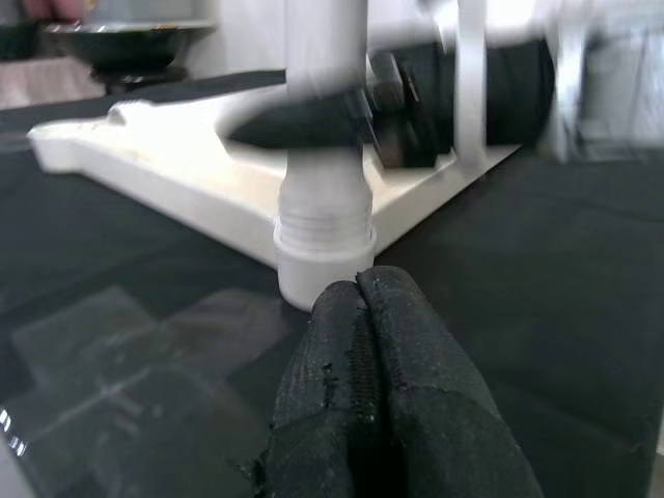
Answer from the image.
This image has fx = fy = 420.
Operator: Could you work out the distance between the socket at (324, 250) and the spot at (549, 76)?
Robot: around 4.5 in
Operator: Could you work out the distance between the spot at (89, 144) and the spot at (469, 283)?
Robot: around 12.3 in
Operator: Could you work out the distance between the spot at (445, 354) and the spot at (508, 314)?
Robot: around 6.5 in
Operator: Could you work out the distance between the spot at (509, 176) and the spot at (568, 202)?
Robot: around 2.4 in
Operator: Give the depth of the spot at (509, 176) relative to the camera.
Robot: around 15.1 in
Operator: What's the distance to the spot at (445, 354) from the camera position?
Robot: around 2.6 in
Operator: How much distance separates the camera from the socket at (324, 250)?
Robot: around 7.6 in
